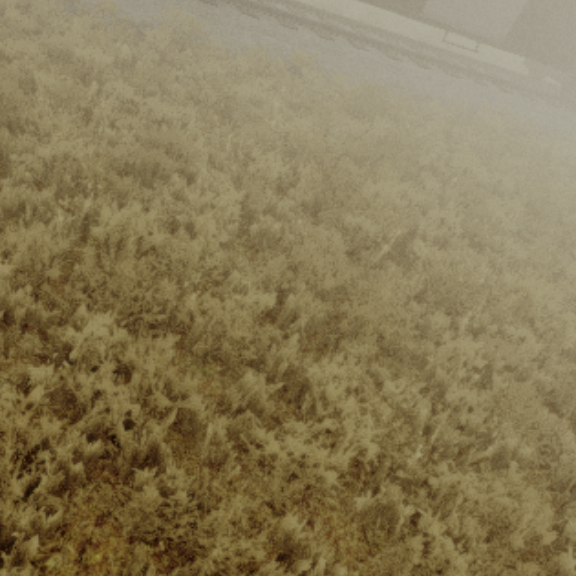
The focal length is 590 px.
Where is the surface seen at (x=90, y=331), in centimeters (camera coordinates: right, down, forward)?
(-139, 29, 408)

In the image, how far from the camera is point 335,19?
48.9 ft

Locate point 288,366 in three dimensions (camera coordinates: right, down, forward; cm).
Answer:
(-2, 63, 506)

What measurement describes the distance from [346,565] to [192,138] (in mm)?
4979

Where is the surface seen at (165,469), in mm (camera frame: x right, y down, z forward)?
(-812, 1147, 3943)

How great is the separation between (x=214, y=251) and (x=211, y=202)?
3.26 feet

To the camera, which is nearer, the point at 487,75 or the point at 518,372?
the point at 518,372

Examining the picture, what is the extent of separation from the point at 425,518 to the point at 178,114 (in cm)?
563

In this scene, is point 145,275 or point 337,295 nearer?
point 145,275

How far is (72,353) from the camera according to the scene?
3.92 metres

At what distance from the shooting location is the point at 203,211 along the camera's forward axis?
6.01 meters

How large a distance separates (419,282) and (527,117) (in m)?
11.0

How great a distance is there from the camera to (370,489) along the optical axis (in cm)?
458

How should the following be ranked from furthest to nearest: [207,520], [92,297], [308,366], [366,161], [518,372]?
[366,161] → [518,372] → [308,366] → [92,297] → [207,520]

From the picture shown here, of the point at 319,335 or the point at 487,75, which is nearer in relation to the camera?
the point at 319,335

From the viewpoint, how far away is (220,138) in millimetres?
8148

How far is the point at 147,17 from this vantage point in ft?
32.6

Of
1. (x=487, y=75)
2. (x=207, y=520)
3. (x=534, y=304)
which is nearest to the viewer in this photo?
(x=207, y=520)

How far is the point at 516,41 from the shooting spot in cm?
1441

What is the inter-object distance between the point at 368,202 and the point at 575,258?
14.5 ft

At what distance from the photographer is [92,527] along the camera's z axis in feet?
11.9

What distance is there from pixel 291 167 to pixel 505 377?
3923 millimetres

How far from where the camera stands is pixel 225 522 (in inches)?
136
